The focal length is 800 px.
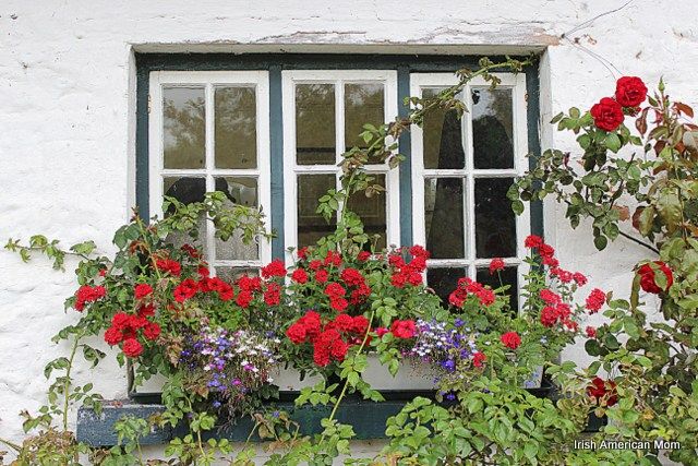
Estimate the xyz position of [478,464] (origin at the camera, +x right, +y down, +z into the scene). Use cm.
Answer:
(48, 85, 293)

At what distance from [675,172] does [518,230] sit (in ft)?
2.33

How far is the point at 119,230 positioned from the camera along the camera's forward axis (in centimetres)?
313

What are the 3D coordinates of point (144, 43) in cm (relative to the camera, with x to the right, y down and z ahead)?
(-86, -80, 334)

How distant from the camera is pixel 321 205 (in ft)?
11.0

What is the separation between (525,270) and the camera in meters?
3.51

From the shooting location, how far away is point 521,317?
3.23m

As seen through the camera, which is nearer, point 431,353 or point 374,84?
point 431,353

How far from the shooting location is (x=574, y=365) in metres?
2.89

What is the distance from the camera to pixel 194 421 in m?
2.94

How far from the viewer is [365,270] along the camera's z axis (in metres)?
3.28

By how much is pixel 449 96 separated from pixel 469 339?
1.06 meters

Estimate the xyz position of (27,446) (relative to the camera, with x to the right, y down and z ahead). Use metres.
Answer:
(-1.21, 0.81, 3.00)

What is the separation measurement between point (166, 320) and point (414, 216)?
117cm

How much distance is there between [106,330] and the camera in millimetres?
3160

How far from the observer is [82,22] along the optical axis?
3.33m

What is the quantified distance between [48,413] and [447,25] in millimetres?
2294

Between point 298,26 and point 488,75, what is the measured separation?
84 centimetres

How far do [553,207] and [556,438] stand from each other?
40.8 inches
